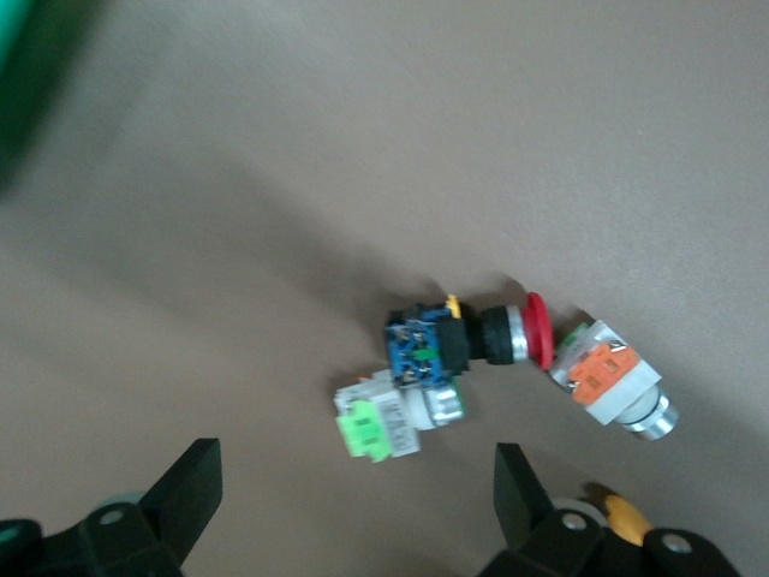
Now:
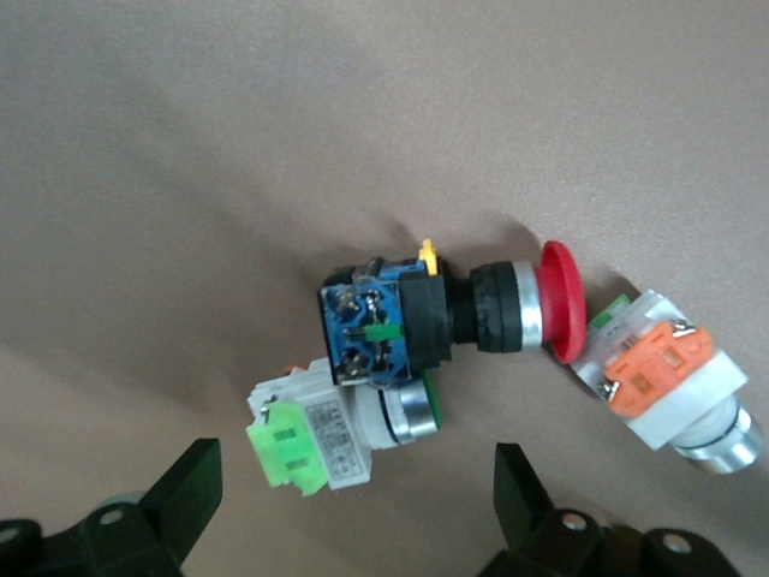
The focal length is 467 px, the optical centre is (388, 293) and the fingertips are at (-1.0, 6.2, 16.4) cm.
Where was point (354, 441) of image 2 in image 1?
[408, 425]
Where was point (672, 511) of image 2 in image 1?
[623, 466]
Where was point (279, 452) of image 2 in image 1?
[358, 434]
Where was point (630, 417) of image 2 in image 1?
[587, 404]
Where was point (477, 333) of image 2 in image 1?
[485, 353]
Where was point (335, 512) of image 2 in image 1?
[396, 473]
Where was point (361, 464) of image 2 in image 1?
[412, 440]
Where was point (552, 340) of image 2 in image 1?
[533, 356]
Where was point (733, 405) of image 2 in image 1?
[656, 392]
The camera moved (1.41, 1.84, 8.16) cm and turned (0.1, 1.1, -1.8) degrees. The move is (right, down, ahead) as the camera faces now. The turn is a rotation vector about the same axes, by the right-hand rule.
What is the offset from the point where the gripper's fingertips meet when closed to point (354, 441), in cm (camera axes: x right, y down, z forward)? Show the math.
Match in image 1: (408, 425)
Lens distortion: small
Corrected for the turn = (408, 425) rotated by (-0.1, -1.1, 1.8) degrees = (395, 426)
Disparity in x = 395 − 354 = 41 px
Pixels from centre = 395 − 388 = 7 px
Depth = (focal length × move right − pixels from centre × move ahead) / disparity = (467 × 1.41 − 7 × 8.16) / 41 = (658.47 − 57.12) / 41 = 601.35 / 41 = 14.7 cm
Right of the camera = (x − centre x) × depth / focal length = (354 − 388) × 14.7 / 467 = -1.1 cm
Down from the camera = (y − centre y) × depth / focal length = (441 − 293) × 14.7 / 467 = 4.7 cm
From the fingertips = (right, down, depth) − fingertips = (-1.1, 4.7, 14.7) − (-1.0, 6.2, 16.4) = (-0.1, -1.5, -1.7) cm
Would closing now pinch that exact spot? maybe
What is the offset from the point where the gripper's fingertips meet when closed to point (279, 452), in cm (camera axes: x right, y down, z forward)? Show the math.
Match in image 1: (358, 434)
Lens distortion: small
Corrected for the turn = (358, 434) rotated by (-0.1, -1.1, 1.8) degrees = (345, 434)
Disparity in x = 345 − 279 = 66 px
Pixels from centre = 345 − 388 = -43 px
Depth = (focal length × move right − pixels from centre × move ahead) / disparity = (467 × 1.41 − (-43) × 8.16) / 66 = (658.47 − (-350.88)) / 66 = 1009.35 / 66 = 15.3 cm
Right of the camera = (x − centre x) × depth / focal length = (279 − 388) × 15.3 / 467 = -3.6 cm
Down from the camera = (y − centre y) × depth / focal length = (452 − 293) × 15.3 / 467 = 5.2 cm
From the fingertips = (right, down, depth) − fingertips = (-3.6, 5.2, 15.3) − (-1.0, 6.2, 16.4) = (-2.6, -1.0, -1.1) cm
Would closing now pinch that exact spot? maybe
